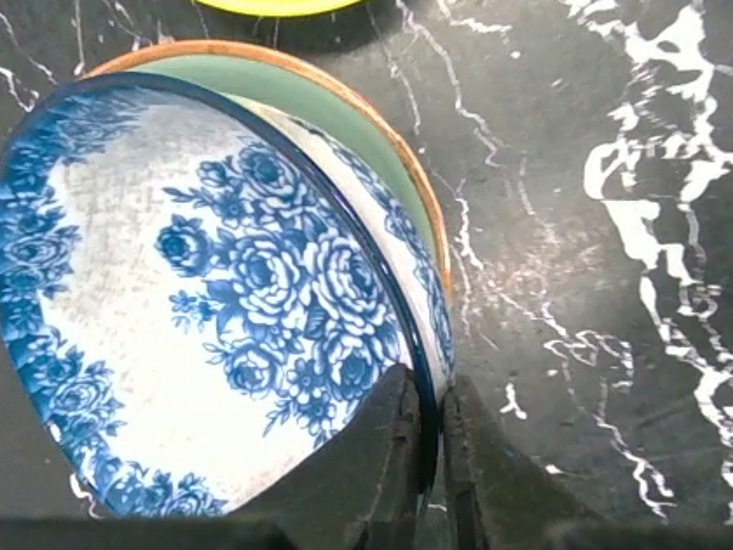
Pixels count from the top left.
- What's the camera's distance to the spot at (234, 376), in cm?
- 20.0 centimetres
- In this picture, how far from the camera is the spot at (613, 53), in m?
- 0.267 metres
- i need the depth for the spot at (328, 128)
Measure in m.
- 0.141 metres
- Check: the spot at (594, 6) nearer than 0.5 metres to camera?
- Yes
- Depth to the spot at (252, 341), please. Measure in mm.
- 199 millimetres
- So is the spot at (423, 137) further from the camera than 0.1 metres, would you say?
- Yes
